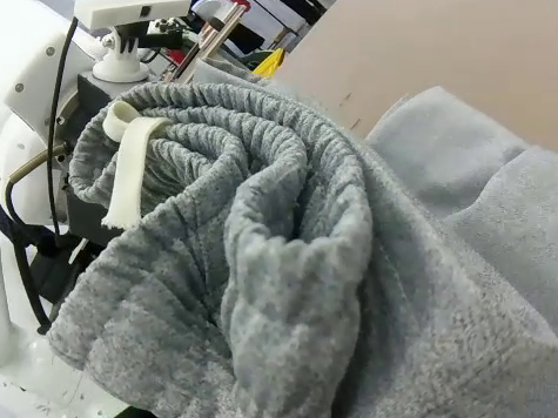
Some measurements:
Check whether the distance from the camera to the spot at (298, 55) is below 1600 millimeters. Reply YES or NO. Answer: YES.
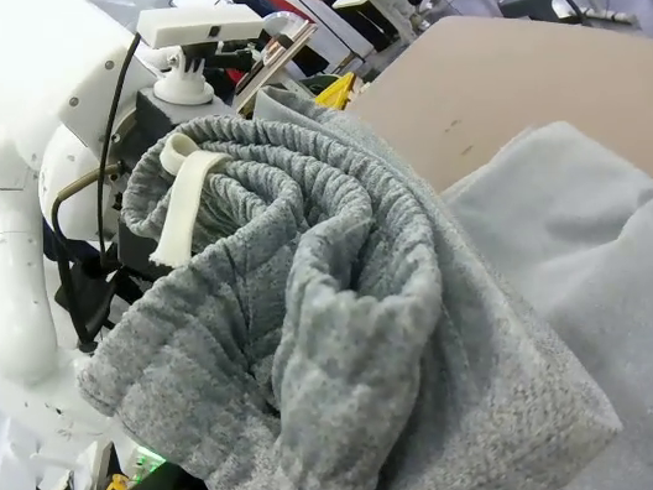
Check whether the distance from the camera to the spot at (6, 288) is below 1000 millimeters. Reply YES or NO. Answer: YES.
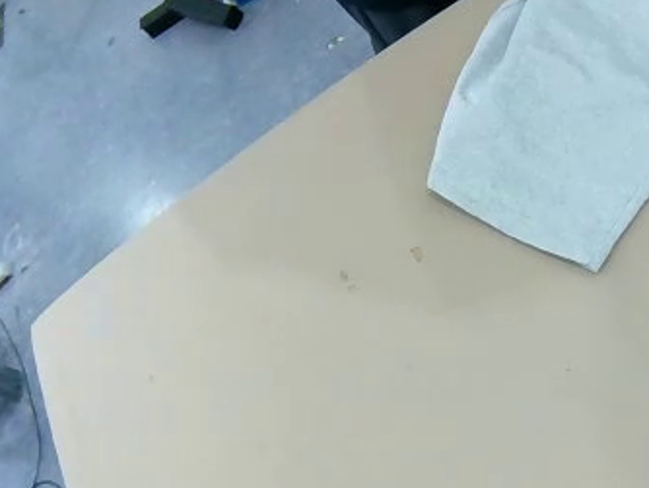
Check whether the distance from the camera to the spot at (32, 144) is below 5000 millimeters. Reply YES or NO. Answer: YES.
